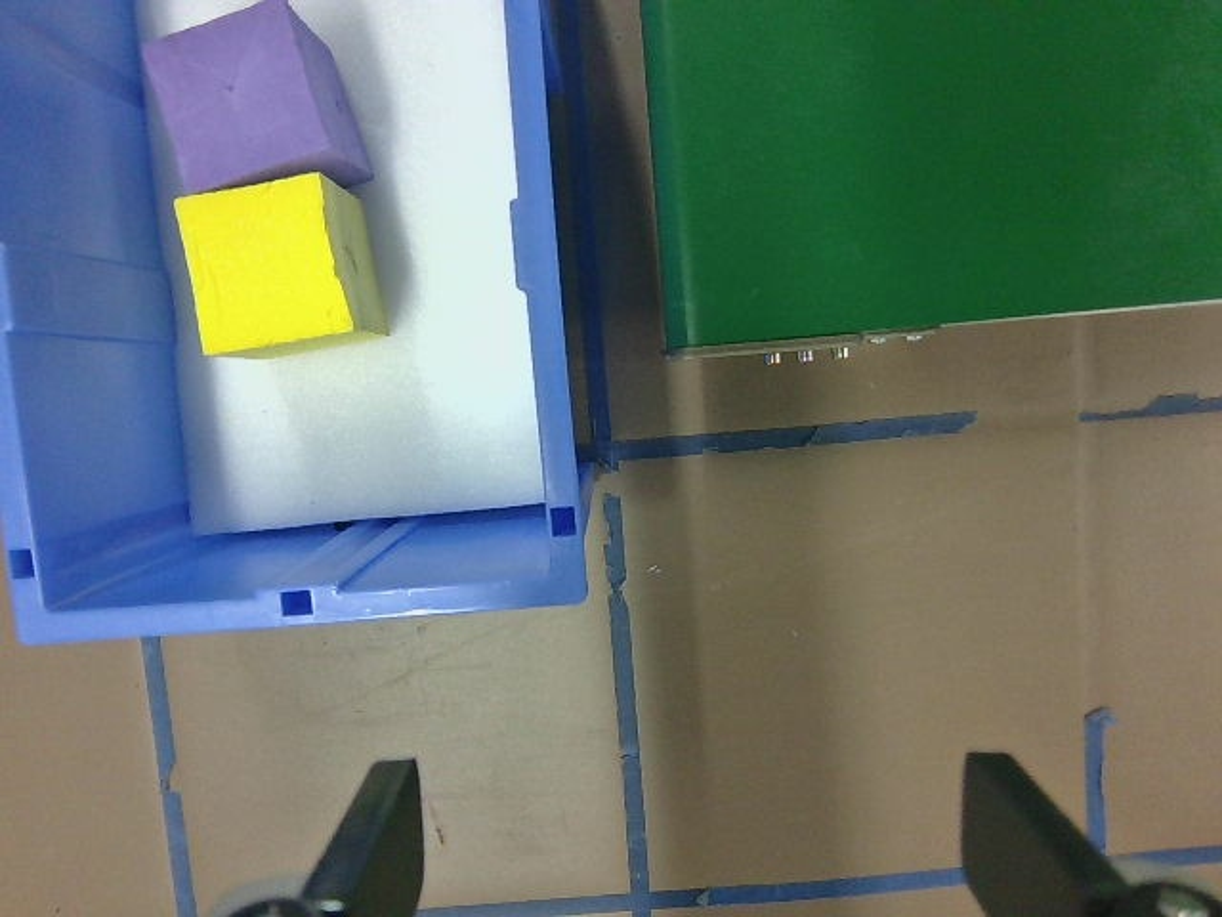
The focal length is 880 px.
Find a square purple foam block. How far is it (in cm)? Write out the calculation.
Pixel: (249, 86)
Opposite edges: (171, 136), (340, 82)
Span in pixels = sqrt((340 - 171)**2 + (136 - 82)**2) = 177 px
Real span ~ 7.2 cm
Distance from the camera = focal length * real span / span in pixels = 880 * 7.2 / 177 = 35.8 cm
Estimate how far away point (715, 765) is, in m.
0.459
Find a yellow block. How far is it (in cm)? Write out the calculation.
Pixel: (277, 249)
Opposite edges: (191, 282), (369, 249)
Span in pixels = sqrt((369 - 191)**2 + (282 - 249)**2) = 181 px
Real span ~ 7.5 cm
Distance from the camera = focal length * real span / span in pixels = 880 * 7.5 / 181 = 36.5 cm
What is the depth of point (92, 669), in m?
0.458
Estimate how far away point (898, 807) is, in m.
0.460
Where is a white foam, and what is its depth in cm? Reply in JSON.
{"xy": [413, 421], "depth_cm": 40.7}
